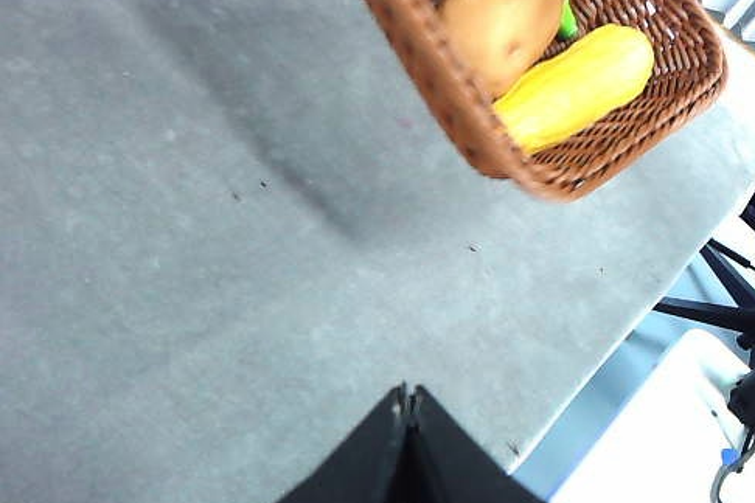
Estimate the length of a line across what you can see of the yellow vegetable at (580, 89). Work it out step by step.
True size ≈ 4.6 cm
Edges: (559, 54), (598, 118)
Size in pixels = √((598 - 559)² + (118 - 54)²) = 75 px
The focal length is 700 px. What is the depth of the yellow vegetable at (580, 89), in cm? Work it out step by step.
Depth = focal length · true size / size in pixels = 700 · 4.6 / 75 = 42.9 cm
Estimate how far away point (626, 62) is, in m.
0.434
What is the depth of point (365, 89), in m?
0.597
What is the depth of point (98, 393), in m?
0.359
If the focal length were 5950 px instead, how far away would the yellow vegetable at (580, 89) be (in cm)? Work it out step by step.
Depth = focal length · true size / size in pixels = 5950 · 4.6 / 75 = 364.9 cm
